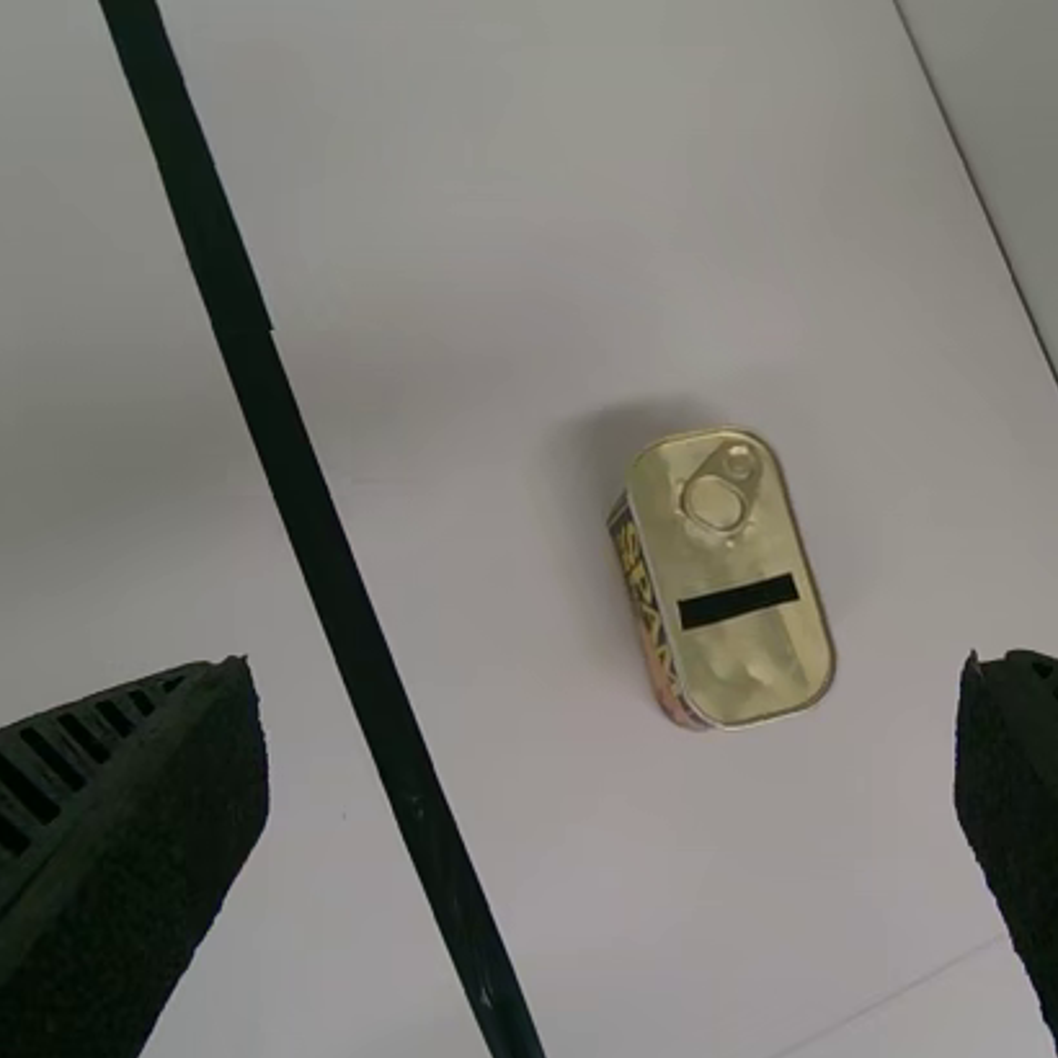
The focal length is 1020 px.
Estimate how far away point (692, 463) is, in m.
0.34
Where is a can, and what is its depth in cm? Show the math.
Position in the image: (723, 594)
Edge pixels: (679, 434), (758, 720)
Size in the image = √((758 - 679)² + (720 - 434)²) = 297 px
Actual size ≈ 10.0 cm
Distance from the camera = focal length · actual size / size in the image = 1020 · 10.0 / 297 = 34.3 cm
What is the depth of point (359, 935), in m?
0.34
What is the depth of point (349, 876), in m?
0.34
